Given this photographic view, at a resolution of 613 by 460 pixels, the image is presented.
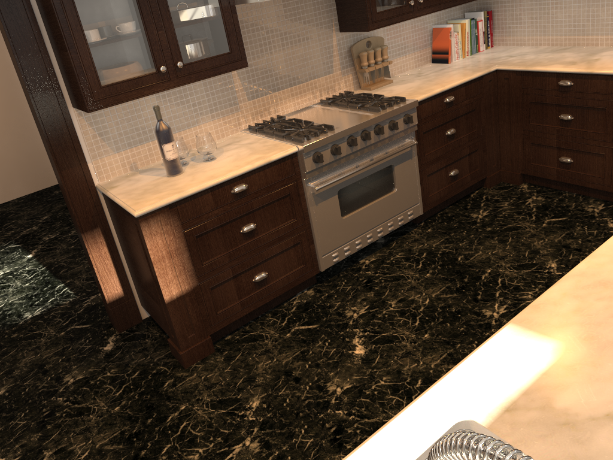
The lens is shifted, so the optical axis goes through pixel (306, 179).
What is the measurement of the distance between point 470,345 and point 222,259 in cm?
130

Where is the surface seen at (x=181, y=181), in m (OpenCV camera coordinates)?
(-0.64, 0.01, 2.69)

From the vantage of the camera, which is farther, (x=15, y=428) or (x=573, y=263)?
(x=573, y=263)

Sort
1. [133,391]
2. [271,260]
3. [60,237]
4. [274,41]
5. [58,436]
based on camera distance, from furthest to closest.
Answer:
[60,237] > [274,41] > [271,260] > [133,391] > [58,436]

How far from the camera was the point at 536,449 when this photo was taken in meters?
0.97

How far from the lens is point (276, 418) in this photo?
7.64 feet

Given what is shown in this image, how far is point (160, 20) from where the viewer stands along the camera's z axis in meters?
2.62

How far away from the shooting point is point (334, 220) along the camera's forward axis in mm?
3156

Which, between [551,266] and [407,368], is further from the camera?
[551,266]

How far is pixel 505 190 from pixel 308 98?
165cm

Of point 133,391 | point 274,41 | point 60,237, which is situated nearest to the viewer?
point 133,391

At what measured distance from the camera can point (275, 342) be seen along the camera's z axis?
9.22 ft

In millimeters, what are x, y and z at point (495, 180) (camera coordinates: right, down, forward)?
(1454, 4, 4068)

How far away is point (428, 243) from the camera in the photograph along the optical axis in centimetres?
346

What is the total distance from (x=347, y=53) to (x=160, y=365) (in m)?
2.36

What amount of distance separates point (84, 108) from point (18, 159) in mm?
3897

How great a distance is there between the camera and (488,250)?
327cm

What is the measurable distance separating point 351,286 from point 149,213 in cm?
131

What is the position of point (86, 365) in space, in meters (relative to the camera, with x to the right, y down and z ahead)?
(-1.21, 1.02, 2.91)

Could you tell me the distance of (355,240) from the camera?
10.8ft

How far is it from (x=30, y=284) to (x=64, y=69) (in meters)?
2.06

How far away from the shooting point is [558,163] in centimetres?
371

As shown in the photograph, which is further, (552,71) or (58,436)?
(552,71)
